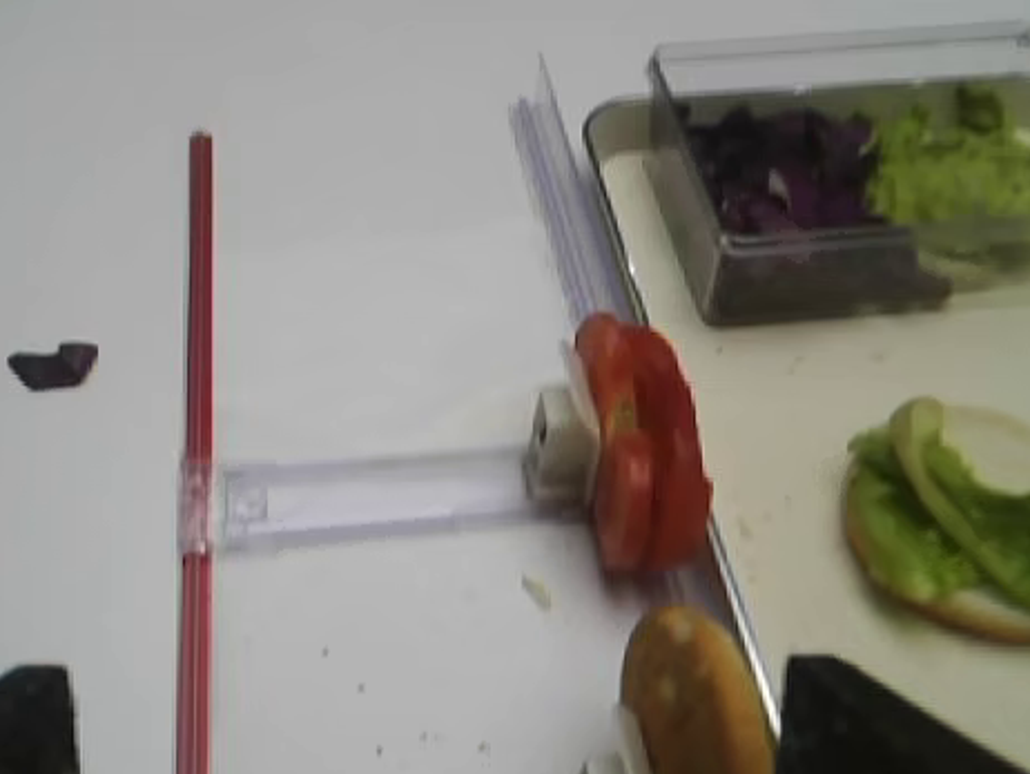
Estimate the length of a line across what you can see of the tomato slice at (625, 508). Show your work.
Real size ≈ 4.7 cm
Edge pixels: (625, 431), (625, 569)
Size in pixels = 569 − 431 = 138 px
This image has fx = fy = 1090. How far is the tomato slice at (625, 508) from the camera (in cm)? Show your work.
Distance = focal length × real size ÷ size in pixels = 1090 × 4.7 ÷ 138 = 37.1 cm
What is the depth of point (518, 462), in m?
0.428
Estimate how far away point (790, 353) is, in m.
0.461
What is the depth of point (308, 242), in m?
0.504
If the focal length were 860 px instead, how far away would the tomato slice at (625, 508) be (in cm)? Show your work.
Distance = focal length × real size ÷ size in pixels = 860 × 4.7 ÷ 138 = 29.3 cm
